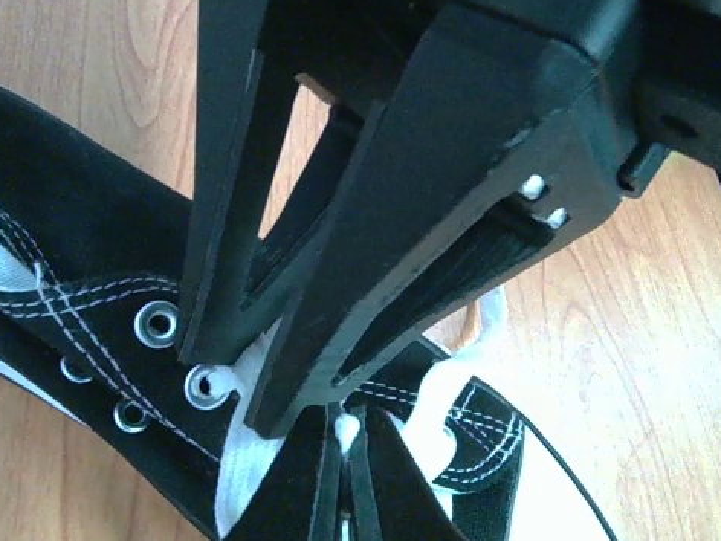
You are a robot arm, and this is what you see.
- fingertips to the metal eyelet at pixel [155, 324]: 0.05 m.
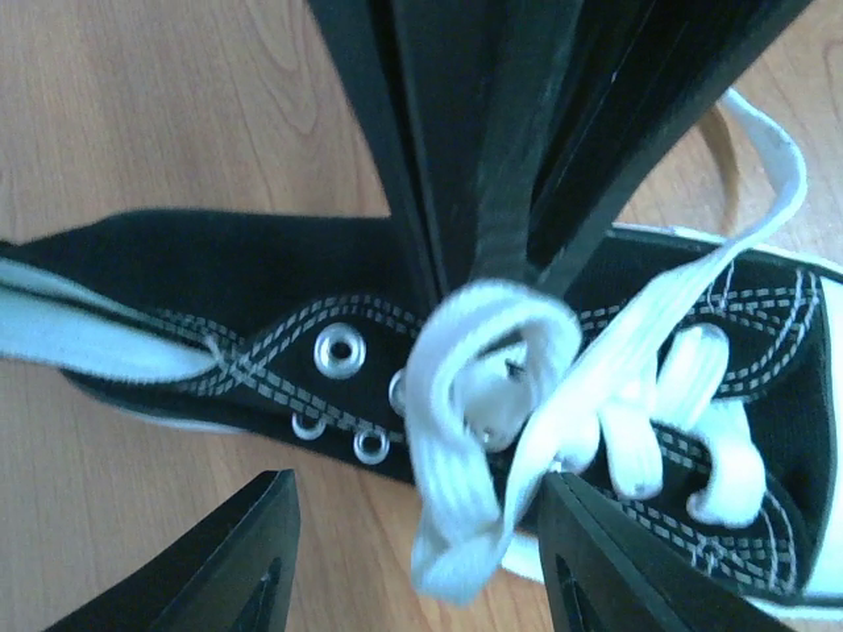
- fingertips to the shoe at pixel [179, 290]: 0.09 m.
